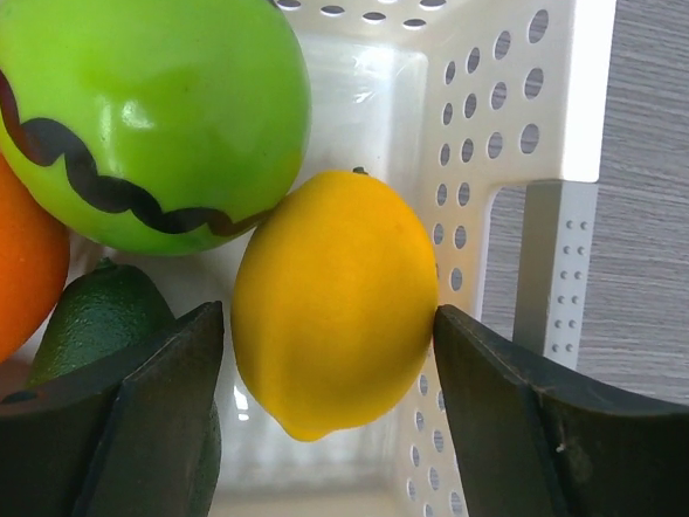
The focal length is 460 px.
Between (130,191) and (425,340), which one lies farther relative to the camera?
(425,340)

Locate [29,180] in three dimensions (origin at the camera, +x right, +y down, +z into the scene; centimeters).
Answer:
(-6.9, -1.7, 9.7)

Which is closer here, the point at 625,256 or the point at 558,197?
the point at 558,197

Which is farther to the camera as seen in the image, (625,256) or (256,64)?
(625,256)

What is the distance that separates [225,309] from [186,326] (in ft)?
0.184

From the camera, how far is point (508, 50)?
13.4 centimetres

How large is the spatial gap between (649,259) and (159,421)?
22.4cm

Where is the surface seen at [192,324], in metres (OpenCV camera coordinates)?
(-0.041, 0.018, 0.122)

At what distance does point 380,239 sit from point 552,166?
4.8cm

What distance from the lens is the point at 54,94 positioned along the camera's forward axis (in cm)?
8.7

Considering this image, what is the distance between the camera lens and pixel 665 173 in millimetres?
217

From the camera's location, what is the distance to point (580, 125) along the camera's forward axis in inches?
4.43

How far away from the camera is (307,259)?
12.5 centimetres

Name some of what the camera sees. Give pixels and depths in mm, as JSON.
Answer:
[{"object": "basket wall", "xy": [515, 114], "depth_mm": 133}, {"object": "dark green fruit", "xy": [94, 318], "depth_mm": 125}]

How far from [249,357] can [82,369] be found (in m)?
0.050

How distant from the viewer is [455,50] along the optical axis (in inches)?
6.35

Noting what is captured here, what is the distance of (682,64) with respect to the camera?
0.699 ft

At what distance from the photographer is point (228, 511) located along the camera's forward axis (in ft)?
0.595
